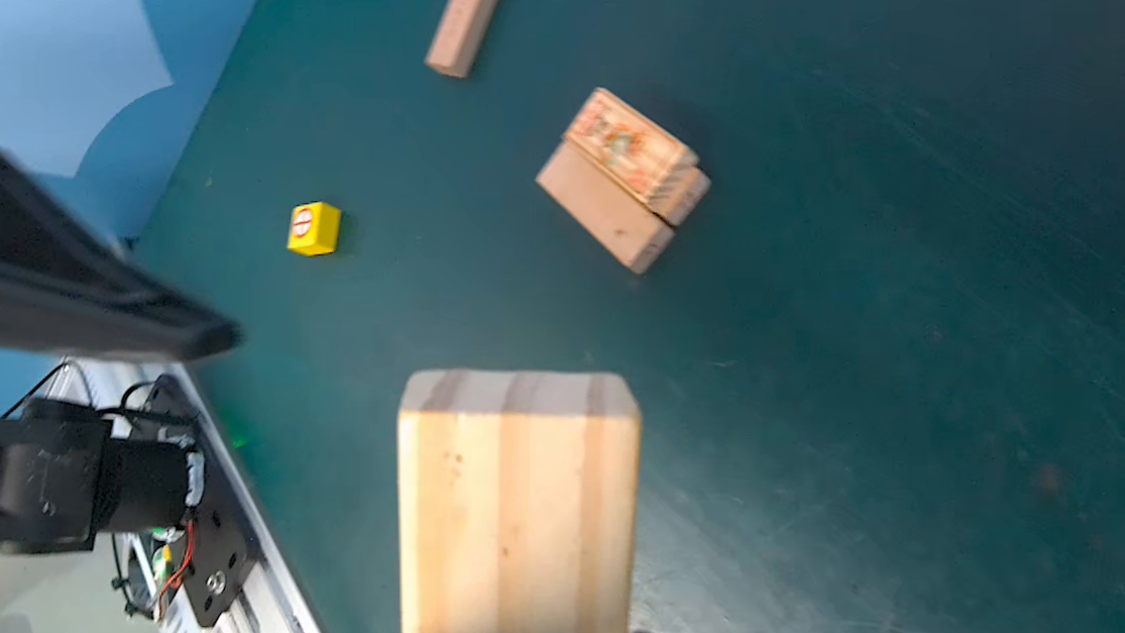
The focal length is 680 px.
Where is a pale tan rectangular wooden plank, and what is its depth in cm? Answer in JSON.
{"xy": [515, 446], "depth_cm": 8.1}
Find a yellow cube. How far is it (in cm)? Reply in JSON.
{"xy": [313, 219], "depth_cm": 47.1}
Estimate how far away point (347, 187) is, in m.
0.486
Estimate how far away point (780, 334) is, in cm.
28.0
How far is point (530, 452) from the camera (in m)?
0.081
